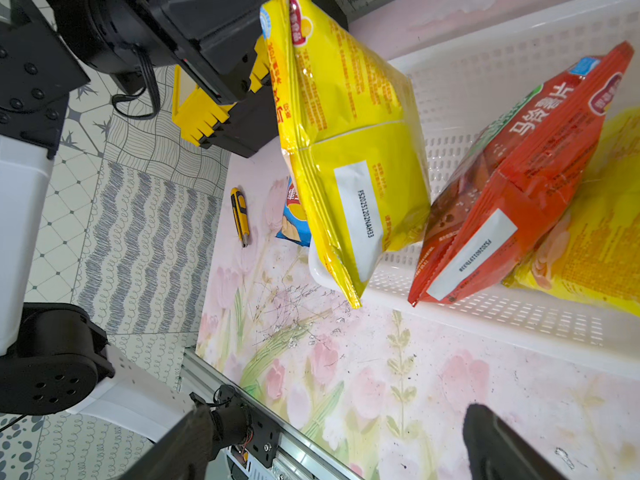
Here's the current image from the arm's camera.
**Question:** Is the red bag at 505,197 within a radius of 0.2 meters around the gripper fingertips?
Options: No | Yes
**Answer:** Yes

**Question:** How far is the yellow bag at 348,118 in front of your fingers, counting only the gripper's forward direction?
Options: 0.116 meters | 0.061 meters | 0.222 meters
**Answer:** 0.116 meters

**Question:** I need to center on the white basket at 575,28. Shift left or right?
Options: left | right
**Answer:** right

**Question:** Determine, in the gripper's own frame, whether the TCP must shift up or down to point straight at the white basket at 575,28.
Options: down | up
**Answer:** up

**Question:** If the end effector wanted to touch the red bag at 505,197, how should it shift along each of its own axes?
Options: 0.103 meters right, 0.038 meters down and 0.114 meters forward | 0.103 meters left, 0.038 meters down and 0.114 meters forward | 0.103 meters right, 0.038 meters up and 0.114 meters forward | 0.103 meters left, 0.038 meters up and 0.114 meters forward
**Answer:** 0.103 meters right, 0.038 meters up and 0.114 meters forward

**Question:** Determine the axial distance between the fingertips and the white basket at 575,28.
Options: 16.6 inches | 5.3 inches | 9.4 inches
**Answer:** 9.4 inches

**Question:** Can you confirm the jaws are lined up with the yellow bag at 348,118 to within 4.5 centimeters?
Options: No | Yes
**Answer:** No

